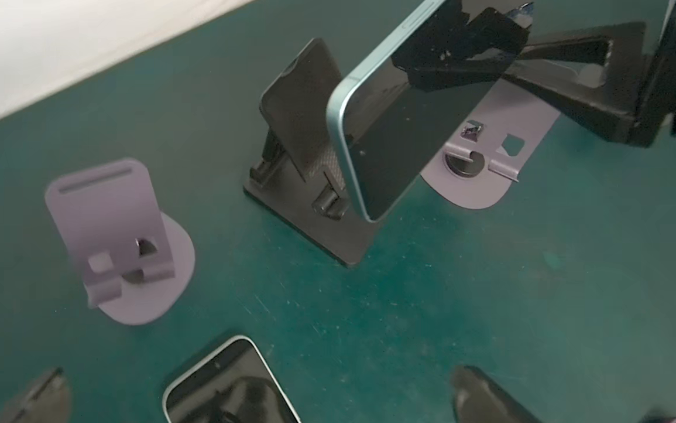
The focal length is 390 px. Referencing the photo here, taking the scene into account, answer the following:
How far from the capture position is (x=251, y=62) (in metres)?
0.397

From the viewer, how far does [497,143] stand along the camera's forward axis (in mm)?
328

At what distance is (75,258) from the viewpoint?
220mm

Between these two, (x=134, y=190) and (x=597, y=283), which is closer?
(x=134, y=190)

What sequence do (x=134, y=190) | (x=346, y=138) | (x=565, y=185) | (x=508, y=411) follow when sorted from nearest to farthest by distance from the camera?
(x=508, y=411) < (x=346, y=138) < (x=134, y=190) < (x=565, y=185)

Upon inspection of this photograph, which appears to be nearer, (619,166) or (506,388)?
(506,388)

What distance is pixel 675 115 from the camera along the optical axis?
20.0 centimetres

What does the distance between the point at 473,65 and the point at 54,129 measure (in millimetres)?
359

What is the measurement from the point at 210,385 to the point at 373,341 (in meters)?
0.121

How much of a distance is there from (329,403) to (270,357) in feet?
0.161

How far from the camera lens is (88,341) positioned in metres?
0.269

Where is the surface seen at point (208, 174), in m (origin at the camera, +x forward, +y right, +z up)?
(0.338, -0.118, 0.031)

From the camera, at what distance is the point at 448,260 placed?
34.8cm

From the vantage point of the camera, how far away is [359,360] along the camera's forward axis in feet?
0.998

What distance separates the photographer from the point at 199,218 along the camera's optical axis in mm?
321

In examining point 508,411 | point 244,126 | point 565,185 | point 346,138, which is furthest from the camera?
point 565,185

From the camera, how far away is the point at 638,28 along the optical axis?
0.739 feet

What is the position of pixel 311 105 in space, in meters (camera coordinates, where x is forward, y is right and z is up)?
(0.248, -0.019, 0.064)

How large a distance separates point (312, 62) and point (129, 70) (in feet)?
0.781

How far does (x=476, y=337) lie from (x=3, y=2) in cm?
44.9

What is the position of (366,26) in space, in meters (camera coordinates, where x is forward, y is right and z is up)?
(0.442, 0.029, 0.196)

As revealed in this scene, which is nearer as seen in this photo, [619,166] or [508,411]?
[508,411]

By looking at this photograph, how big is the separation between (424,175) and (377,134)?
22.1cm
